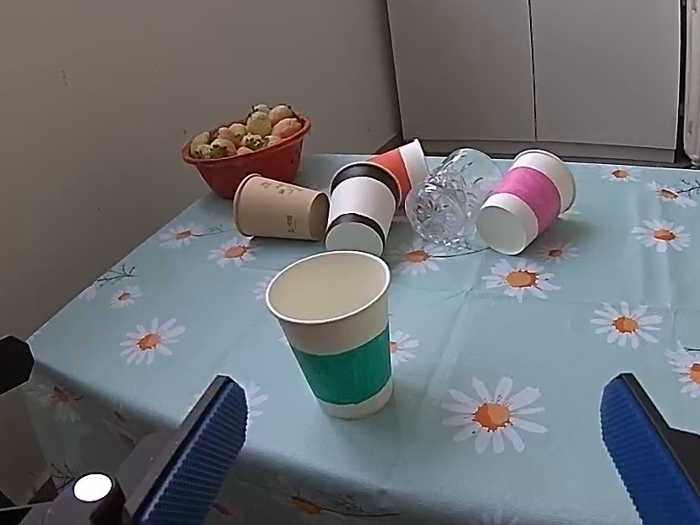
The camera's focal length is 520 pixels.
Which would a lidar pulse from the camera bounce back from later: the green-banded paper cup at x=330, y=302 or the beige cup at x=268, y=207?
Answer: the beige cup
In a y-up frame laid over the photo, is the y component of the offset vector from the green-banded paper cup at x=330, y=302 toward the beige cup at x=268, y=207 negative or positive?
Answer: positive
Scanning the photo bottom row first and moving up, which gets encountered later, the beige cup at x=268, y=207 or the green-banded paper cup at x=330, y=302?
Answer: the beige cup
